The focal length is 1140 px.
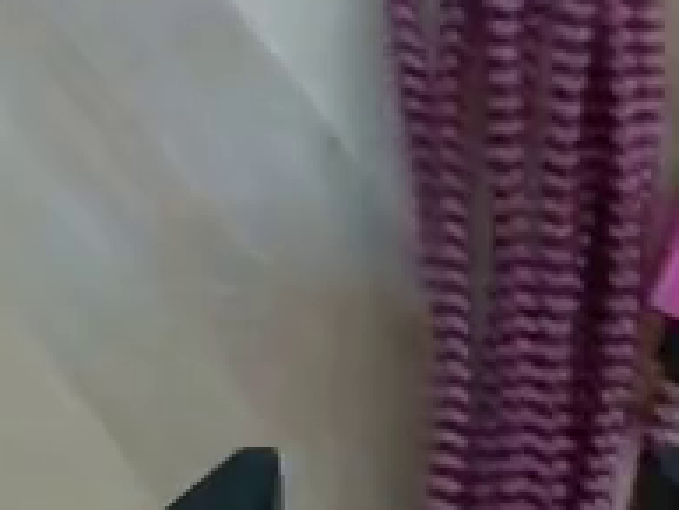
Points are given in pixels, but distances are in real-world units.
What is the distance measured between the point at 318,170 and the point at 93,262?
2.9 cm

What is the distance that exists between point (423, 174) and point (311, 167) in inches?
0.59

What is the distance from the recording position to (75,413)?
0.14 meters

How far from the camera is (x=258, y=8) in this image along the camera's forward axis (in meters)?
0.13

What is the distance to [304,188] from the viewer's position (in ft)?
0.44

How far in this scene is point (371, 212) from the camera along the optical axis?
0.13 m

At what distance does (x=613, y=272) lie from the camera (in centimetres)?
11.8

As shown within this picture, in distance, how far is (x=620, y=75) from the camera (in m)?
0.12

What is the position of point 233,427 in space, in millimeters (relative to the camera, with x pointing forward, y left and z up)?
(136, 13, -21)

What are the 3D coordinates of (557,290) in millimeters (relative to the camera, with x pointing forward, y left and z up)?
(118, -23, -4)

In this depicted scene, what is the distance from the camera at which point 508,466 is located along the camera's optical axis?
0.12 m

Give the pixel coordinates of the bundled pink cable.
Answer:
(515, 392)

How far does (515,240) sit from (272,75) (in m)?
0.04

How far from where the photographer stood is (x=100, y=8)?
134 millimetres

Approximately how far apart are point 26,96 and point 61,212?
0.046ft
